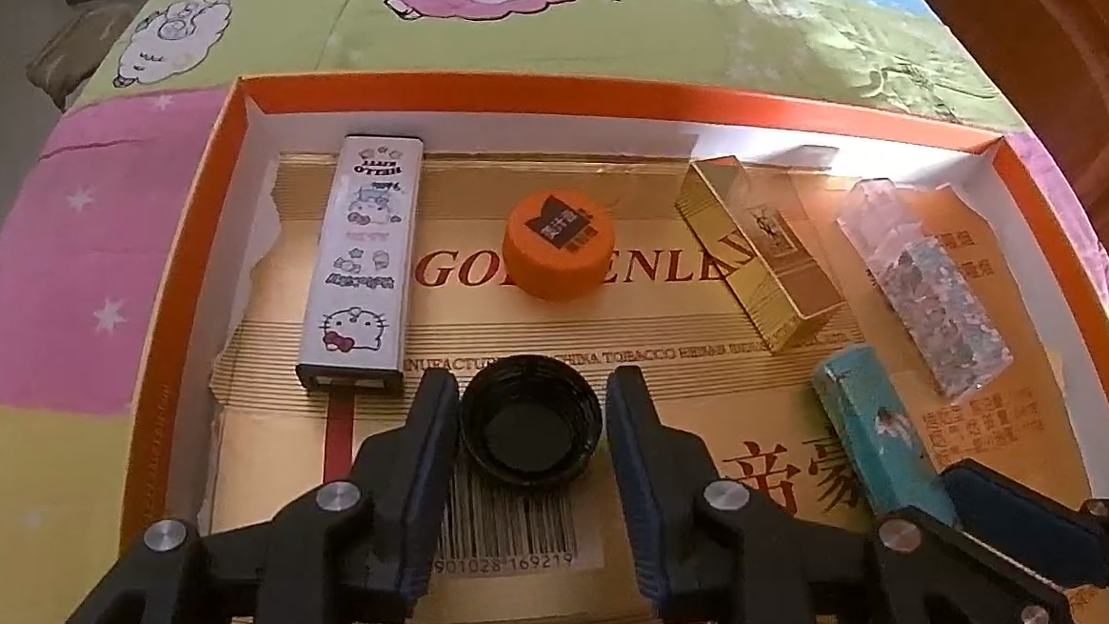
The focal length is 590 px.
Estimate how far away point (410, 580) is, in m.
0.067
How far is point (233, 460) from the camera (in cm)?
11.2
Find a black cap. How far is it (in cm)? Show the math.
Position in the image: (529, 416)
Edges: (531, 355), (531, 488)
Size in the image = 488 - 355 = 133 px
Actual size: about 2.9 cm
Depth = focal length * actual size / size in the image = 590 * 2.9 / 133 = 12.9 cm
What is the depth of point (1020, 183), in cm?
18.7
